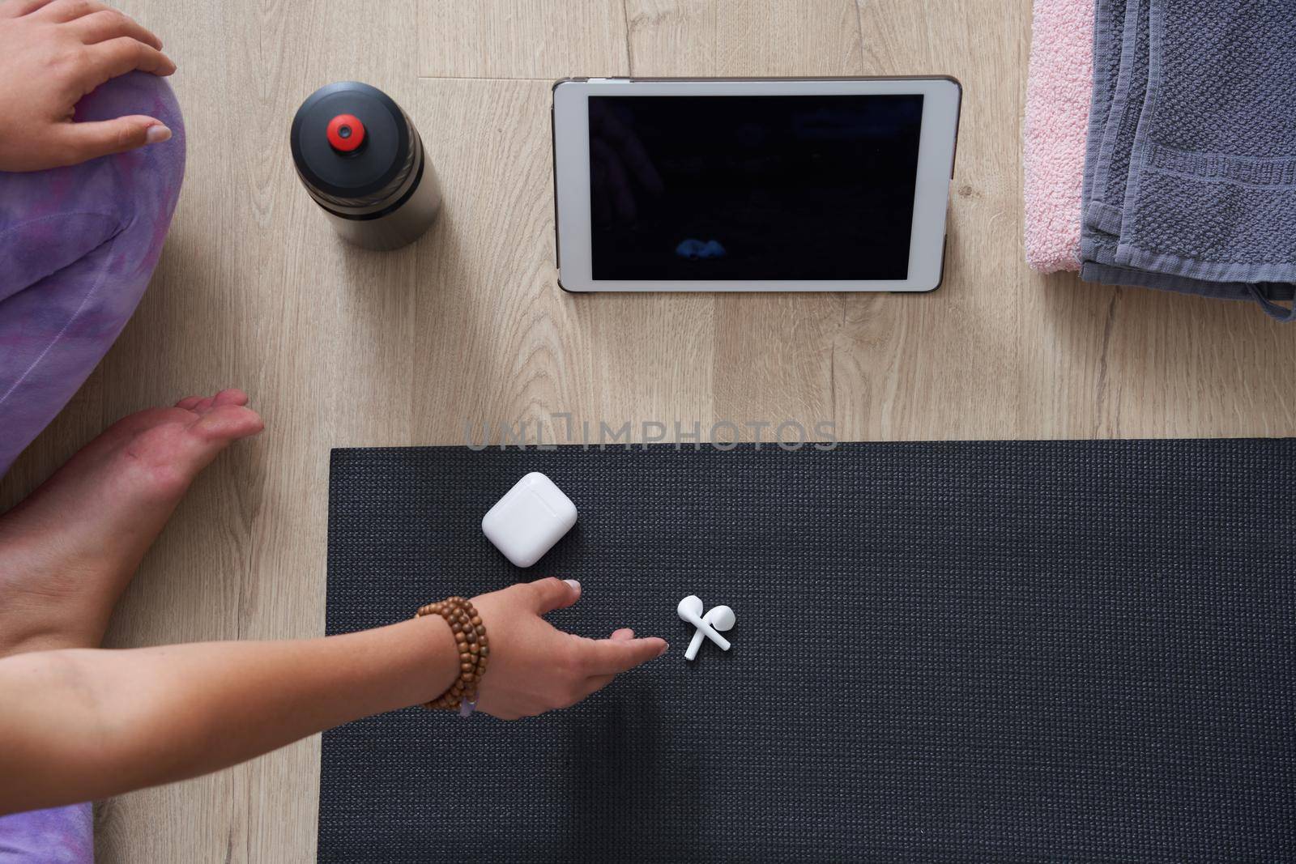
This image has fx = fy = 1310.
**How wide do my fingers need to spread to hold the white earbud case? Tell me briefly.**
Maybe 4.2 cm.

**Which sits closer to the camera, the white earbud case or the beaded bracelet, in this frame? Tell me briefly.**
The beaded bracelet is in front.

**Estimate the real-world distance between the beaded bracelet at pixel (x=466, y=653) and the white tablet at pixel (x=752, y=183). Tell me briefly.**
About 33.0 cm apart.

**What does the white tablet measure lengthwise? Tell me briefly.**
24.0 cm end to end.

